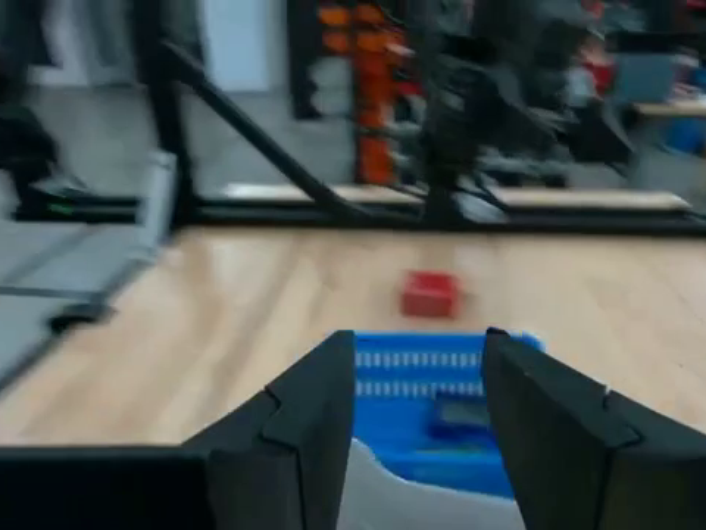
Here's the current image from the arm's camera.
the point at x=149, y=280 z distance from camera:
54.0 cm.
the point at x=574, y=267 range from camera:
53.1 cm.
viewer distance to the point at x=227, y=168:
337.2 cm.
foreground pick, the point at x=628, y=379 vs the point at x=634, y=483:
The point at x=634, y=483.
